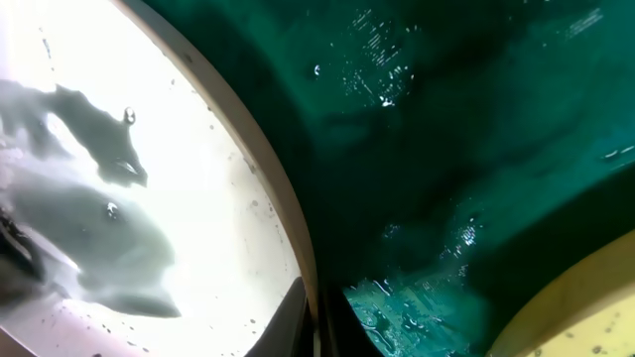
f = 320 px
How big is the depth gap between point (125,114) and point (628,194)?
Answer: Around 2.7 cm, I think.
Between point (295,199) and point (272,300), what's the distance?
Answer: Best guess: 4.1 cm.
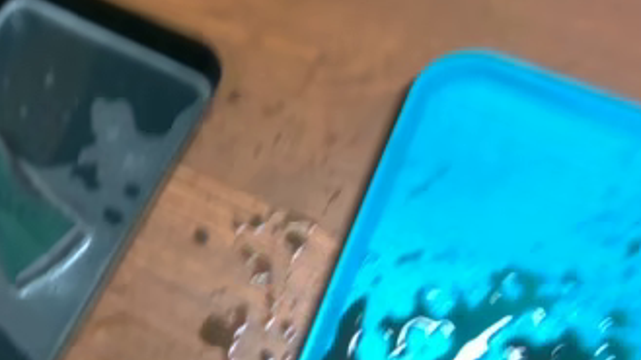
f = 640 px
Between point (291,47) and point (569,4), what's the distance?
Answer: Best guess: 20.4 cm.
